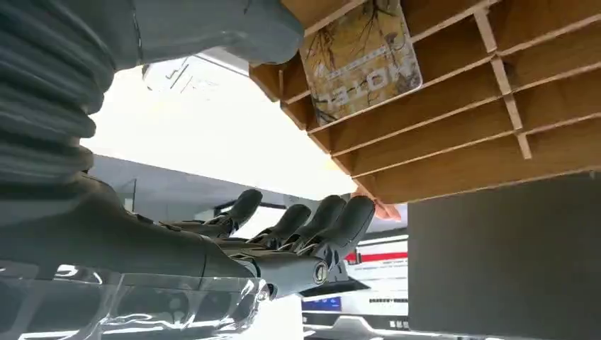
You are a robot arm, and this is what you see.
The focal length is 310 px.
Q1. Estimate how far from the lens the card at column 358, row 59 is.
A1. 139 mm

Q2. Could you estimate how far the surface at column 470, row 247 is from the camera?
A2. 261 mm

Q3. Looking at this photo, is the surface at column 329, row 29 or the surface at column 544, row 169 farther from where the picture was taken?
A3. The surface at column 544, row 169

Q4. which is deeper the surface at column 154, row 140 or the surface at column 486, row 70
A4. The surface at column 154, row 140

